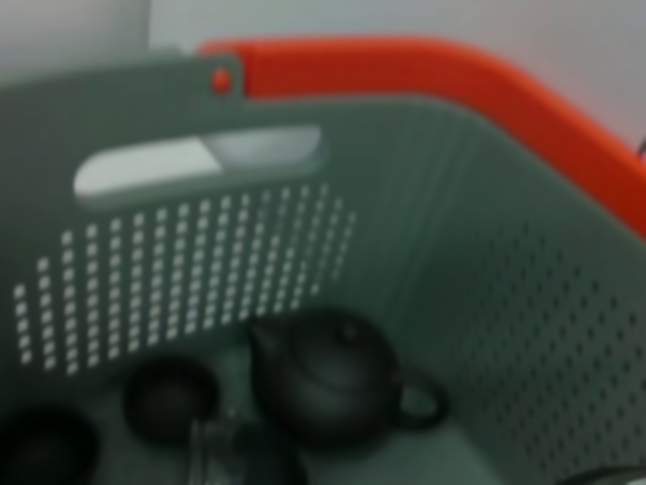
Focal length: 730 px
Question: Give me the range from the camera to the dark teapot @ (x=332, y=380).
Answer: 36.8 cm

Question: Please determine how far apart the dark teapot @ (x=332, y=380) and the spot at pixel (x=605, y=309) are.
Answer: 13.4 cm

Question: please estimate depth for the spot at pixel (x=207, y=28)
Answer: 56.8 cm

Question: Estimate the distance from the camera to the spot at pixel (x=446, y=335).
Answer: 40.5 cm

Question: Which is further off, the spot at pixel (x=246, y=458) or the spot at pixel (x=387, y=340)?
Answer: the spot at pixel (x=387, y=340)

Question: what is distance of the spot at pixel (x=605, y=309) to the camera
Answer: 31.7 cm

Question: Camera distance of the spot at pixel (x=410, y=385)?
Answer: 42.0 cm

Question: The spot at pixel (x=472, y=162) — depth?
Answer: 35.6 cm

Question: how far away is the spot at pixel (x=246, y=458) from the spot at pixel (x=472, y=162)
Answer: 17.5 cm

